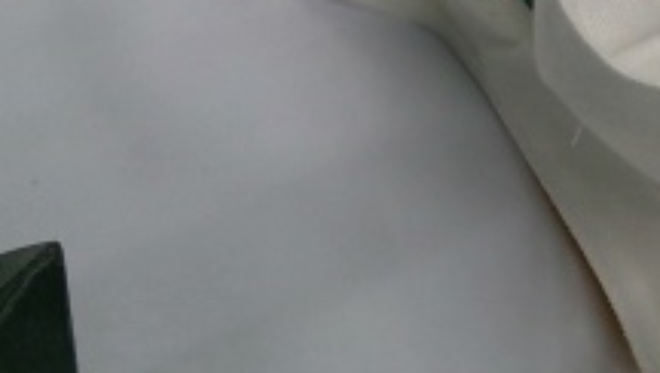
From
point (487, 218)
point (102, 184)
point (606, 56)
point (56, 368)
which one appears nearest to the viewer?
point (56, 368)

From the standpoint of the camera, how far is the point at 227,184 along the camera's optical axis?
0.551 ft

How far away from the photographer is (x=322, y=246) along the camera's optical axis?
0.168 m

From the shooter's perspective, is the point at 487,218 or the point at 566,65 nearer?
the point at 566,65

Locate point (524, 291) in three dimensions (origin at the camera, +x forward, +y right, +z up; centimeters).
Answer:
(17.6, 5.1, -2.8)

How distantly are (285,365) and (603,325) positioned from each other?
0.285 ft

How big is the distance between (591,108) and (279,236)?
0.256ft

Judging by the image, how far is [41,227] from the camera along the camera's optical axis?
15.3 cm

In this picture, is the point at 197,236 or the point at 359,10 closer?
the point at 197,236

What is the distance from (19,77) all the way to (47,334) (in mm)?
103

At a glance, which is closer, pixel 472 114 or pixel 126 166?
pixel 126 166

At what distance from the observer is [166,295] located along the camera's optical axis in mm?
154

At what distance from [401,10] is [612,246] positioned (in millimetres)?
88

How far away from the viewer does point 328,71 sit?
0.187m

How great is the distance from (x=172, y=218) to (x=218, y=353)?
35 mm

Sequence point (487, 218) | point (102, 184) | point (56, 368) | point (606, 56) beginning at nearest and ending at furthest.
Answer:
1. point (56, 368)
2. point (606, 56)
3. point (102, 184)
4. point (487, 218)

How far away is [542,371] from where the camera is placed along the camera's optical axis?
169 millimetres

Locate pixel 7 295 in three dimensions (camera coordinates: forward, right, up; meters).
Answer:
(0.076, -0.038, -0.013)

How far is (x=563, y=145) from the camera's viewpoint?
176 millimetres

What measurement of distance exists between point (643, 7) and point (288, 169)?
0.090 m

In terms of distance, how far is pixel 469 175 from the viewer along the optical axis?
186 millimetres

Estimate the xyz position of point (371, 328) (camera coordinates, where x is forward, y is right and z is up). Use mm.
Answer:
(163, 10, -35)

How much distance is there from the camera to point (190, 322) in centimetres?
15.3
